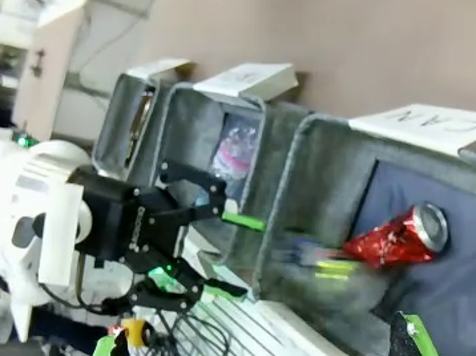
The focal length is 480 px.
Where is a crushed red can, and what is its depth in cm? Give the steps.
Position in the image: (414, 238)
Opposite edges: (388, 222), (409, 262)
Apparent size = sqrt((409 - 388)**2 + (262 - 222)**2) = 45 px
Actual size ~ 4.5 cm
Distance = focal length * actual size / apparent size = 480 * 4.5 / 45 = 48.0 cm
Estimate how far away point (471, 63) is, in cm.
45.2
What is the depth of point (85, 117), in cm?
258.7
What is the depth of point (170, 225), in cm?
42.7
